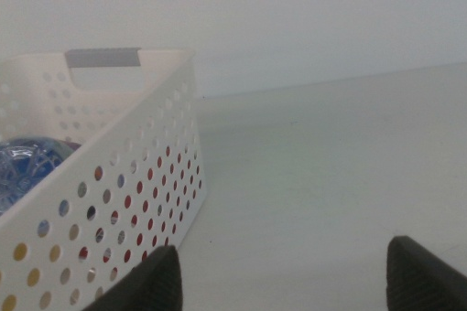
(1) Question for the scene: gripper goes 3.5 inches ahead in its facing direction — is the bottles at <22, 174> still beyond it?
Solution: Yes.
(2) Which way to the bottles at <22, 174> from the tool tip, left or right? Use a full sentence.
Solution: With respect to the fingers, the bottles at <22, 174> is located on the left.
